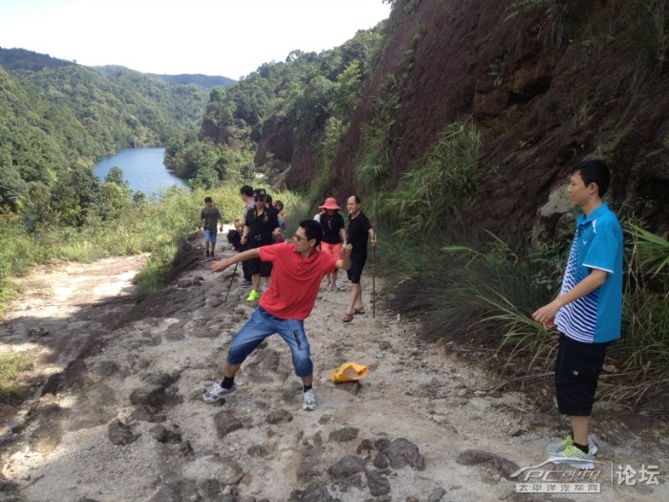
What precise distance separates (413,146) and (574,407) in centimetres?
773

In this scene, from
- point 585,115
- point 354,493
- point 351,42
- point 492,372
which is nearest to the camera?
point 354,493

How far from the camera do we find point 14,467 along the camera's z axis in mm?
3480

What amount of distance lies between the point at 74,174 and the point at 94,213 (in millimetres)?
3762

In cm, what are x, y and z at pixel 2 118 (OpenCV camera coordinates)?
(-3962, -1585, 5816)

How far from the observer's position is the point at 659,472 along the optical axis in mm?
2768

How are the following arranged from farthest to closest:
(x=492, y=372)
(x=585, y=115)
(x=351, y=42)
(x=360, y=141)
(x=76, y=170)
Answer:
(x=351, y=42) > (x=76, y=170) > (x=360, y=141) > (x=585, y=115) > (x=492, y=372)

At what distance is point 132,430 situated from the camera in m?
3.81

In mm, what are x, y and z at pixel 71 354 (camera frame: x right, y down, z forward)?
(-4178, 1638, 7734)

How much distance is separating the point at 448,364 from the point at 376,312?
76.6 inches

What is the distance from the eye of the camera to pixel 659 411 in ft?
10.9

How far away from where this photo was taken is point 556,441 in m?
3.22

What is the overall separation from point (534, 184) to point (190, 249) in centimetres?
954

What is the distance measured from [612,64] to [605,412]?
442 centimetres

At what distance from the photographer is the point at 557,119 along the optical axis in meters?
6.39

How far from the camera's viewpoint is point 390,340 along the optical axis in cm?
551

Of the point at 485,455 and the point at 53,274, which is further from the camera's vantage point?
the point at 53,274

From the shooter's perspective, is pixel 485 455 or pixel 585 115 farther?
pixel 585 115

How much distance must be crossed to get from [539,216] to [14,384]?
21.0 ft

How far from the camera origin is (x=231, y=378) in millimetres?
4219

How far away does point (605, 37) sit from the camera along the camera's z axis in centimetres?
611

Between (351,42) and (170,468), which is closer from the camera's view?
(170,468)

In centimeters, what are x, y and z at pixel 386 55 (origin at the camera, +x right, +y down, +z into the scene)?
(150, -561, 1403)
